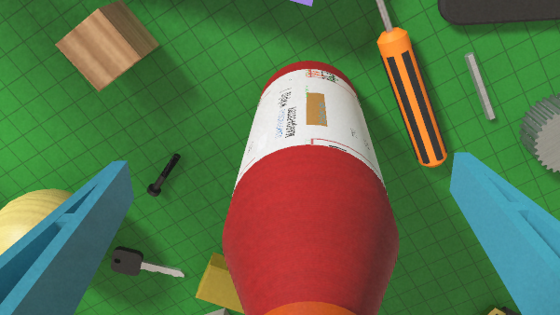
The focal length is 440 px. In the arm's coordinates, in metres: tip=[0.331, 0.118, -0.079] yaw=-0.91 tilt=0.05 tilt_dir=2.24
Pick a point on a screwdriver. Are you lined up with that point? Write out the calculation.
Screwdriver: pixel (407, 84)
Where the gripper would land: (292, 163)
Gap right in the image ≈ 0.052 m
Gap up in the image ≈ -0.001 m
Image right, in the arm's axes = (cos(yaw), sin(yaw)) = (cos(-0.91), sin(-0.91)) = (0.614, -0.790)
Image up, in the arm's axes = (-sin(yaw), cos(yaw)) = (0.790, 0.614)
Move = gap right × image right + gap up × image up = 0.052 × (0.614, -0.790) + (-0.001) × (0.790, 0.614) = (0.031, -0.042) m
Goal = tip + move = (0.331, 0.118) + (0.031, -0.042) = (0.362, 0.076) m
Distance to move = √(0.031² + (-0.042)²) = 0.052 m
Lined up (within 0.02 m)? 0.052 ≥ 0.02, so no
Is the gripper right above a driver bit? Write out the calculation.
Driver bit: pixel (480, 85)
Where the gripper would land: (292, 163)
Gap right in the image ≈ 0.091 m
Gap up in the image ≈ -0.006 m, after correcting for the viewing angle (in raw pixels, the point is above the landing spot)
Image right, in the arm's axes = (cos(yaw), sin(yaw)) = (cos(-0.91), sin(-0.91)) = (0.614, -0.790)
Image up, in the arm's axes = (-sin(yaw), cos(yaw)) = (0.790, 0.614)
Move = gap right × image right + gap up × image up = 0.091 × (0.614, -0.790) + (-0.006) × (0.790, 0.614) = (0.051, -0.076) m
Goal = tip + move = (0.331, 0.118) + (0.051, -0.076) = (0.382, 0.042) m
Distance to move = √(0.051² + (-0.076)²) = 0.092 m
Lined up (within 0.02 m)? 0.092 ≥ 0.02, so no
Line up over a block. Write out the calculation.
Block: pixel (107, 44)
Where the gripper would land: (292, 163)
Gap right in the image ≈ -0.084 m
Gap up in the image ≈ 0.022 m
Image right, in the arm's axes = (cos(yaw), sin(yaw)) = (cos(-0.91), sin(-0.91)) = (0.614, -0.790)
Image up, in the arm's axes = (-sin(yaw), cos(yaw)) = (0.790, 0.614)
Move = gap right × image right + gap up × image up = -0.084 × (0.614, -0.790) + 0.022 × (0.790, 0.614) = (-0.034, 0.080) m
Goal = tip + move = (0.331, 0.118) + (-0.034, 0.080) = (0.297, 0.198) m
Distance to move = √((-0.034)² + 0.080²) = 0.087 m
Lined up before the move (within 0.02 m)? 0.087 ≥ 0.02, so no
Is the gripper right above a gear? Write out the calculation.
Gear: pixel (553, 130)
Where the gripper would land: (292, 163)
Gap right in the image ≈ 0.124 m
Gap up in the image ≈ -0.024 m, after correcting for the viewing angle (in raw pixels, the point is above the landing spot)
Image right, in the arm's axes = (cos(yaw), sin(yaw)) = (cos(-0.91), sin(-0.91)) = (0.614, -0.790)
Image up, in the arm's axes = (-sin(yaw), cos(yaw)) = (0.790, 0.614)
Move = gap right × image right + gap up × image up = 0.124 × (0.614, -0.790) + (-0.024) × (0.790, 0.614) = (0.057, -0.113) m
Goal = tip + move = (0.331, 0.118) + (0.057, -0.113) = (0.388, 0.005) m
Distance to move = √(0.057² + (-0.113)²) = 0.127 m
Lined up (within 0.02 m)? 0.127 ≥ 0.02, so no
